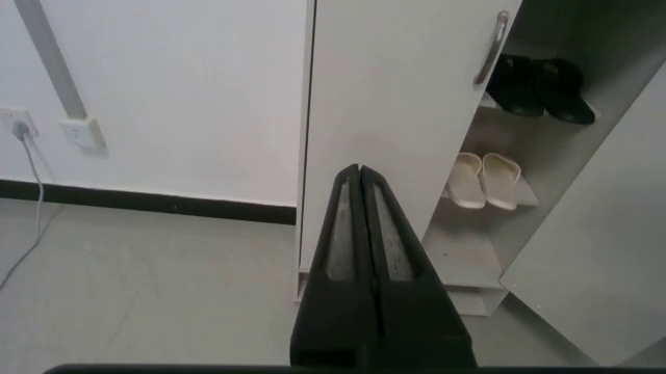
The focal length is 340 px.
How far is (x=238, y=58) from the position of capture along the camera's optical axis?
68.4 cm

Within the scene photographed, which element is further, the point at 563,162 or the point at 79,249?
the point at 79,249

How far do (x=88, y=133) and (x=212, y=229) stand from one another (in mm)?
362

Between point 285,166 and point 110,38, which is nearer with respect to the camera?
point 110,38

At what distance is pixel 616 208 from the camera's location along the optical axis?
53.1cm

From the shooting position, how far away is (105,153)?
84.1 cm

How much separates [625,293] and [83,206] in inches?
48.52

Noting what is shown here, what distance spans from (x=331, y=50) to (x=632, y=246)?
0.55 metres

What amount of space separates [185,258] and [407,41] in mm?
730

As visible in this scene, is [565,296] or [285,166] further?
[285,166]

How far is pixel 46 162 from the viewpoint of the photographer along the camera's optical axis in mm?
869

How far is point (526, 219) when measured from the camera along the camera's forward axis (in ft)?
2.26

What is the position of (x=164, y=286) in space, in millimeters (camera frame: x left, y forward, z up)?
(391, 800, -225)

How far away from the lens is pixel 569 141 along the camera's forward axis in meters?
0.59

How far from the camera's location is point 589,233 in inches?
22.56

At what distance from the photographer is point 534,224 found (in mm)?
656

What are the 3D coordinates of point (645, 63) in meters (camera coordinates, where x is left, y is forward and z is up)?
(-0.421, 0.462, 0.170)
